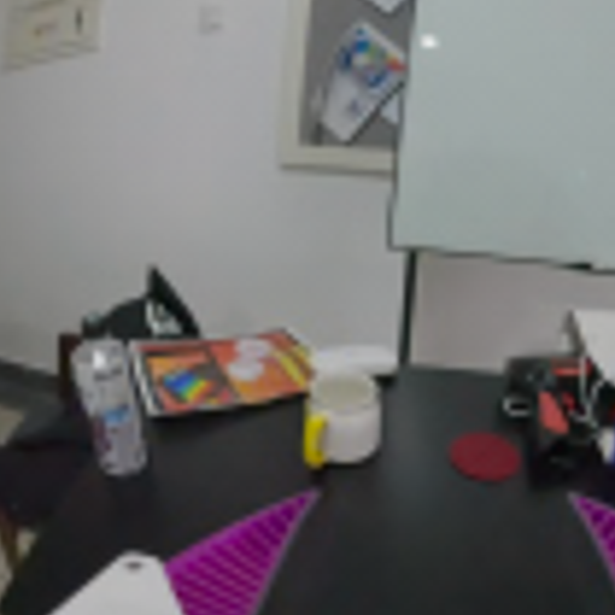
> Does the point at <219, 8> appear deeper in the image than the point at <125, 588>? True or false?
True.
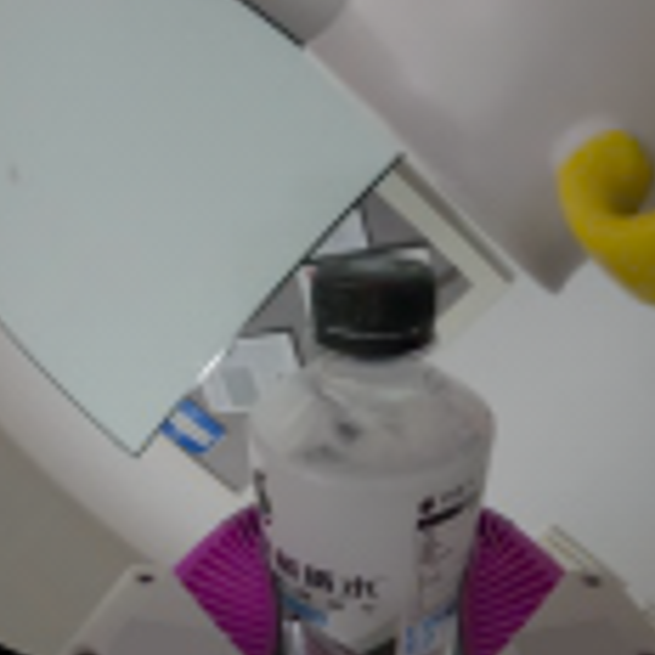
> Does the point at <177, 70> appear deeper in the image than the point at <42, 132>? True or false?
False.
